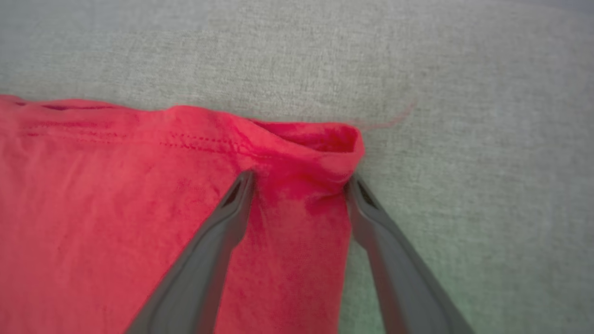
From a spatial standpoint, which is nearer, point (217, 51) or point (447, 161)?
point (447, 161)

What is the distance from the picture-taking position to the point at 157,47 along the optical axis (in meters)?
0.14

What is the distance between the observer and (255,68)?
0.13 meters

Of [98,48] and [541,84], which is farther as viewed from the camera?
[98,48]

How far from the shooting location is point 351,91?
0.12m

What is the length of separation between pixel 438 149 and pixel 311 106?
0.223 ft

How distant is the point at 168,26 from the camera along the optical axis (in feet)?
0.47

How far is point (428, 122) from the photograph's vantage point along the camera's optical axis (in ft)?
0.37

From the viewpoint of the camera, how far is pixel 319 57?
0.13m

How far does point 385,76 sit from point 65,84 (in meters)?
0.21

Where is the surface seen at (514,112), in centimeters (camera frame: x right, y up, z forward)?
(10.8, 2.6, 10.7)

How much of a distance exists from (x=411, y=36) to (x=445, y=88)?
0.112 feet

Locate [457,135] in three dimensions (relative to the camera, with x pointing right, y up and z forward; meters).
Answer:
(0.080, 0.014, 0.111)

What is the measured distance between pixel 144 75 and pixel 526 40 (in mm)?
221

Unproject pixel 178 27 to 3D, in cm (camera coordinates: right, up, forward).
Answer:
(-7.5, 8.8, 14.3)

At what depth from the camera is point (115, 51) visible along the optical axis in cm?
14.7

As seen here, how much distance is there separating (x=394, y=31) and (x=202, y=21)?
11.6 cm

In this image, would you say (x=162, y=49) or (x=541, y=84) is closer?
(x=541, y=84)

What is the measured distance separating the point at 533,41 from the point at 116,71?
247 mm

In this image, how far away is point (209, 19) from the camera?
0.458 feet

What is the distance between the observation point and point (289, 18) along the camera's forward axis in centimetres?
13.2
